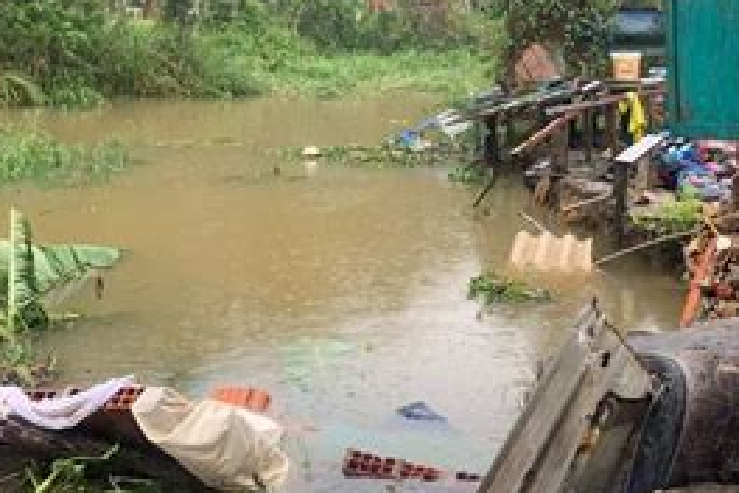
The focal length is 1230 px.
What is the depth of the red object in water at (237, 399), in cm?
632.4
